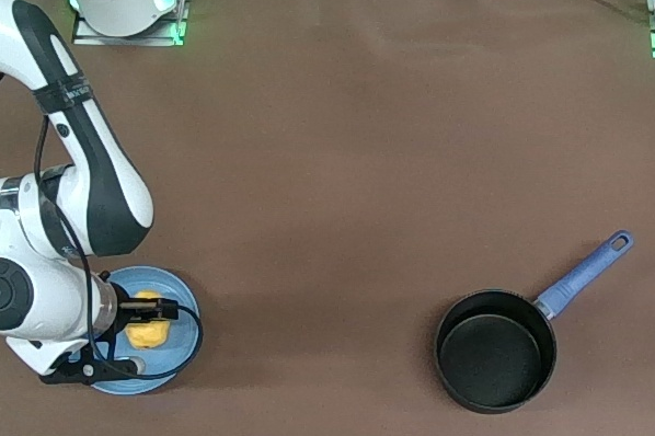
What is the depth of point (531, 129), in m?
1.202
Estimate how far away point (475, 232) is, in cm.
114.2
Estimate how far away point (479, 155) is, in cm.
118.5
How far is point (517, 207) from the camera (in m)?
1.154
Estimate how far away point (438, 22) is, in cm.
125.6
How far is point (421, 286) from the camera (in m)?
1.112
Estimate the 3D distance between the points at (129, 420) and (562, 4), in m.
1.003
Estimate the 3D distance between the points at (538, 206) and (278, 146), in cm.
44.1
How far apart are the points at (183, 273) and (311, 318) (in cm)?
21.7
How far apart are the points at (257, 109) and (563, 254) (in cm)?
56.6
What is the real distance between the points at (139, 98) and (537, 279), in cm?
73.8
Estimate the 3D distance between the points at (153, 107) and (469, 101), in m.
0.535
